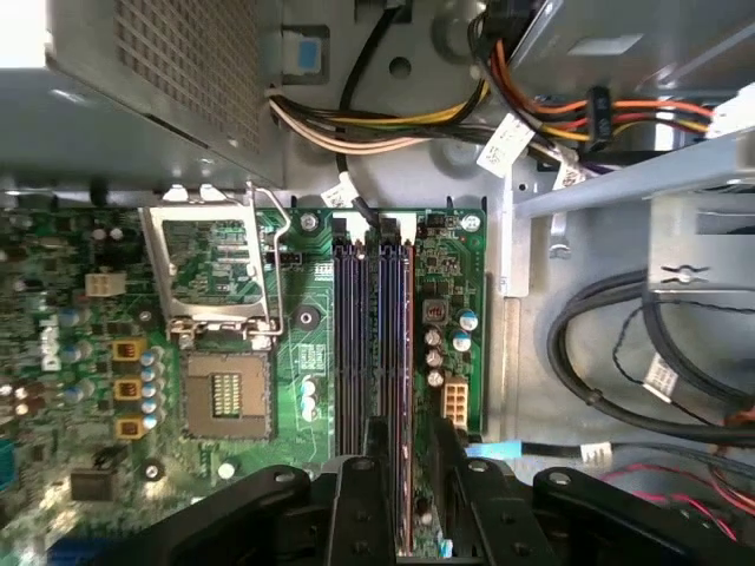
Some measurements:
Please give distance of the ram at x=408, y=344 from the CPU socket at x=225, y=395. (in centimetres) 9 cm
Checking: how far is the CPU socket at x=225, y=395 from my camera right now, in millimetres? 217 mm
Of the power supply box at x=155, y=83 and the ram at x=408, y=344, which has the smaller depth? the power supply box
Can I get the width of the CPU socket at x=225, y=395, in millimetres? 41 mm
